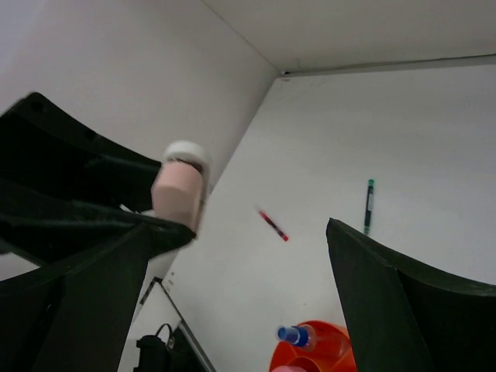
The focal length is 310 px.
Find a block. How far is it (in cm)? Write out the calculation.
Position in the image: (177, 190)
Edge pixels: (171, 220), (197, 144)
Size in pixels = sqrt((197 - 171)^2 + (220 - 144)^2) = 80 px
True size: about 4.4 cm
Distance from the camera = focal length * true size / size in pixels = 310 * 4.4 / 80 = 17.1 cm
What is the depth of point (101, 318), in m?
0.099
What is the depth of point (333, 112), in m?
0.681
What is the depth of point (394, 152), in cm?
53.0
